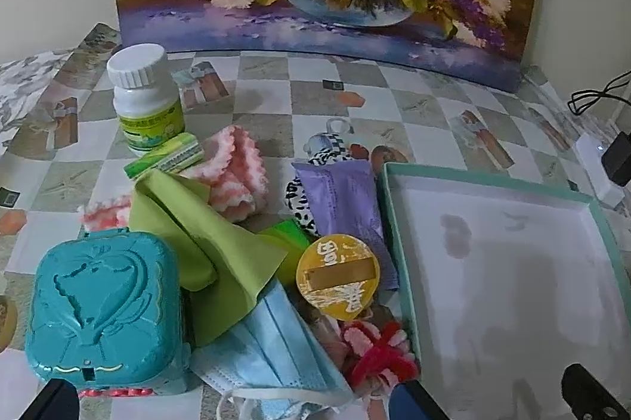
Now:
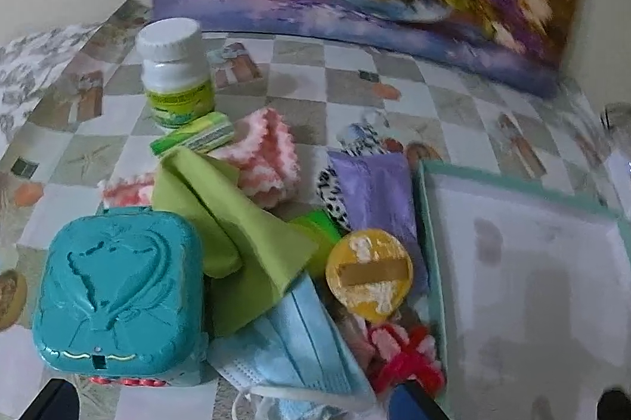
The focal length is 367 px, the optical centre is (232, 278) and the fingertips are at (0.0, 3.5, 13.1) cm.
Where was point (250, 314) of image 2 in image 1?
[227, 322]
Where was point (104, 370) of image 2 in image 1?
[93, 382]
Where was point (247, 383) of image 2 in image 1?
[229, 387]
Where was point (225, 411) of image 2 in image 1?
[211, 415]
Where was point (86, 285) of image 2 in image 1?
[72, 304]
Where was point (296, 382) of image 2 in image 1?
[274, 382]
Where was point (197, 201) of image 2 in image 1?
[171, 219]
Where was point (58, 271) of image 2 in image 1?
[45, 293]
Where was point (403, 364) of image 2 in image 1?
[376, 358]
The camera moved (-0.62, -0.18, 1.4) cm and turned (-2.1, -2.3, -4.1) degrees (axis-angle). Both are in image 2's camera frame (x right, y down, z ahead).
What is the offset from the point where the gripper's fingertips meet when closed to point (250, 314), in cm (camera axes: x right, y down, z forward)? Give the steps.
Match in image 1: (227, 322)
Lens distortion: small
Corrected for the turn = (227, 322) rotated by (2.1, 2.3, 4.1) degrees = (239, 308)
Disparity in x = 239 - 250 = -11 px
Pixels from centre = 239 - 232 = 7 px
Depth = (focal length × move right - pixels from centre × move ahead) / disparity = (367 × (-0.62) - 7 × 1.4) / (-11) = (-227.54 - 9.8) / (-11) = -237.34 / (-11) = 21.6 cm
Right of the camera = (x - centre x) × depth / focal length = (250 - 232) × 21.6 / 367 = 1.1 cm
Down from the camera = (y - centre y) × depth / focal length = (314 - 278) × 21.6 / 367 = 2.1 cm
Offset = (right, down, depth) - fingertips = (1.1, 2.1, 21.6) - (0.0, 3.5, 13.1) = (1.1, -1.4, 8.5) cm
Between the fingers? no
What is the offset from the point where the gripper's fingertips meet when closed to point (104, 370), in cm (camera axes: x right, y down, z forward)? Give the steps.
Match in image 1: (93, 382)
Lens distortion: too large to triangulate
Depth ≈ 14.8 cm
Right of the camera ≈ -5.5 cm
Down from the camera ≈ 4.0 cm
Offset = (right, down, depth) - fingertips = (-5.5, 4.0, 14.8) - (0.0, 3.5, 13.1) = (-5.5, 0.5, 1.7) cm
Between the fingers? no
